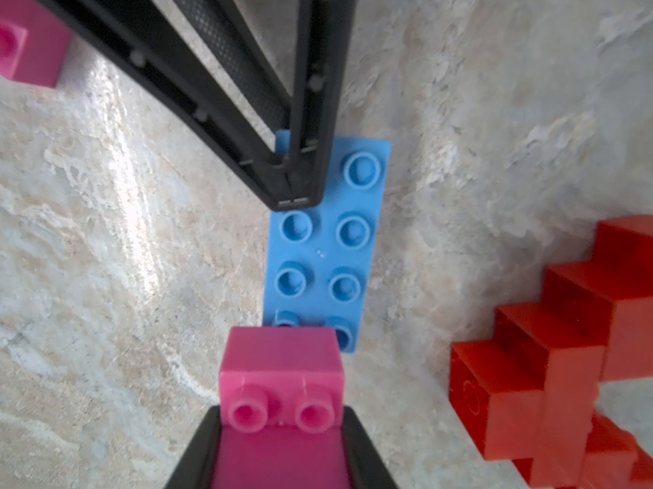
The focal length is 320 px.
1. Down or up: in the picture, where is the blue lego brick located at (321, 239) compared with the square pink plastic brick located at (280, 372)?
up
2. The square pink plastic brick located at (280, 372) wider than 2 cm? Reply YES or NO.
YES
